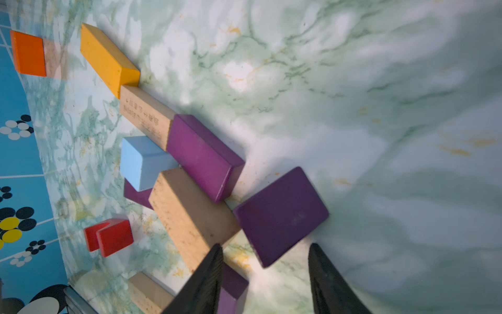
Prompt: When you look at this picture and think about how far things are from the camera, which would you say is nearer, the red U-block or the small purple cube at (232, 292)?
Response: The small purple cube

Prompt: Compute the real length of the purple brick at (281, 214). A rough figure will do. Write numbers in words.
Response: Four centimetres

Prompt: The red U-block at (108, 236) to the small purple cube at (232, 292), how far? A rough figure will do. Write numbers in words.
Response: Seventeen centimetres

